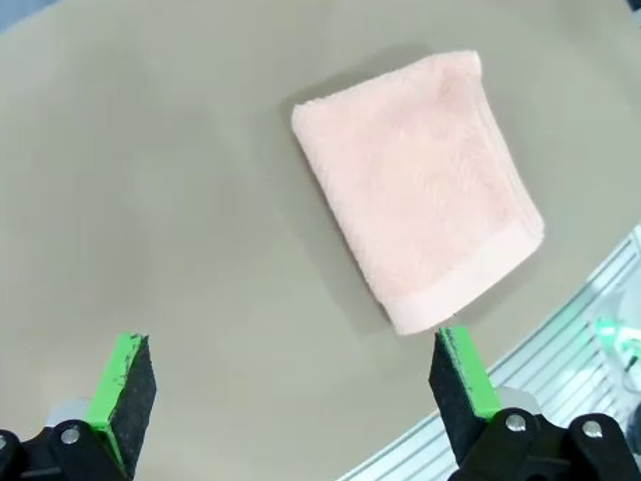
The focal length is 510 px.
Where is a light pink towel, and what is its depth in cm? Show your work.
Position in the image: (404, 148)
Opposite edges: (379, 77), (468, 302)
Size in the image = √((468 − 379)² + (302 − 77)²) = 242 px
Real size ≈ 23.9 cm
Depth = focal length × real size ÷ size in the image = 510 × 23.9 ÷ 242 = 50.4 cm
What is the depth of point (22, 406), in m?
0.422
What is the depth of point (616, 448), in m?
0.081
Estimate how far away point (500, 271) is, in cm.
49.4
